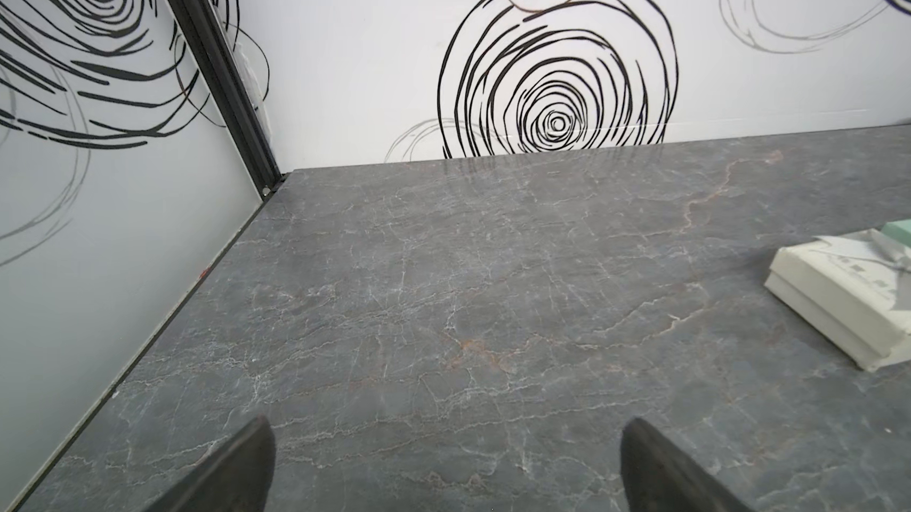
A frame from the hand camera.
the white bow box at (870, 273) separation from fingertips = 291 millimetres
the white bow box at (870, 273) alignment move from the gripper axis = right by 261 millimetres, down by 37 millimetres
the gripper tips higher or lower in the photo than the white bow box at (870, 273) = lower
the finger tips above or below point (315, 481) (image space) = above
